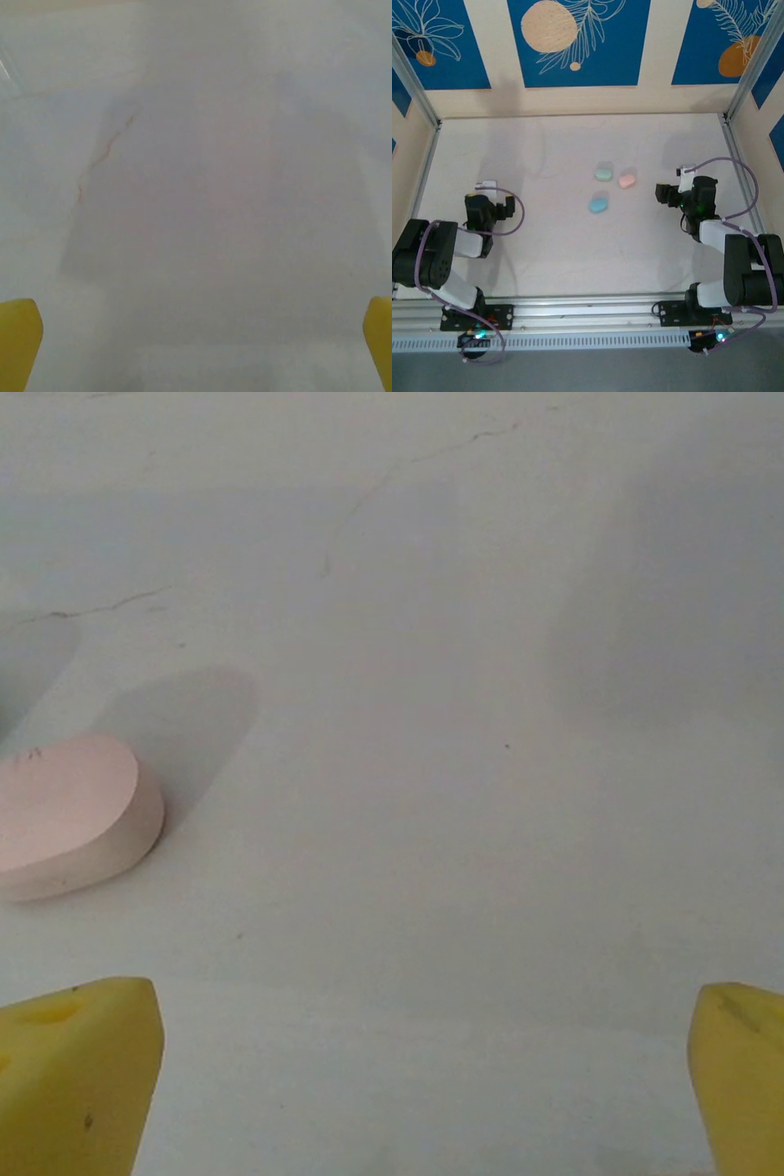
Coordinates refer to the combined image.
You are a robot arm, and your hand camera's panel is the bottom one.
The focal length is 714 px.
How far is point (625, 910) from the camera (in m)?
0.181
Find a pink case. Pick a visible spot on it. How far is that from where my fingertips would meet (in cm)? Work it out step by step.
Where the fingertips would meet: at (425, 1016), depth ≈ 9.4 cm
Pink case: at (46, 815), depth ≈ 19.2 cm
Forward = object depth − fingertip depth = 19.2 − 9.4 = 9.8 cm
Right of the fingertips ≈ -10.1 cm
Down from the fingertips ≈ -1.9 cm
Total distance = √(forward² + right² + down²) = √(9.8² + (-10.1)² + (-1.9)²) = 14.2 cm
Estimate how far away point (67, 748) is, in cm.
20.4
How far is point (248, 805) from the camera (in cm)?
21.4
